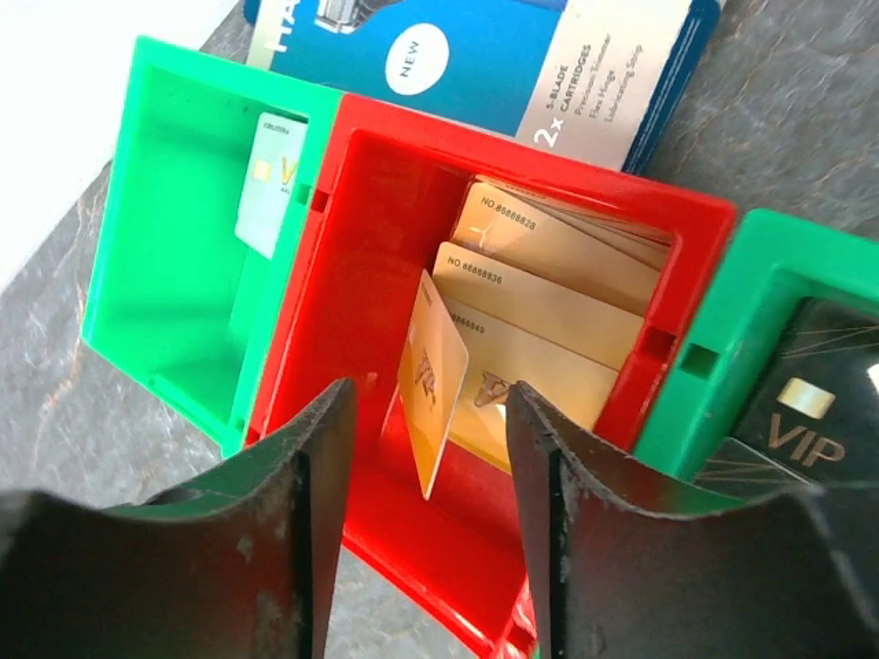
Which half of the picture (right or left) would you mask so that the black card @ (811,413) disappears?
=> Right
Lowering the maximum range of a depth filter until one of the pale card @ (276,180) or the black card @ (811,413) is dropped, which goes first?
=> The pale card
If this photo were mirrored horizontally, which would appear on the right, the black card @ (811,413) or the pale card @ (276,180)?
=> The pale card
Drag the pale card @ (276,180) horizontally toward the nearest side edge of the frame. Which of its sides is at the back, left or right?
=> Right
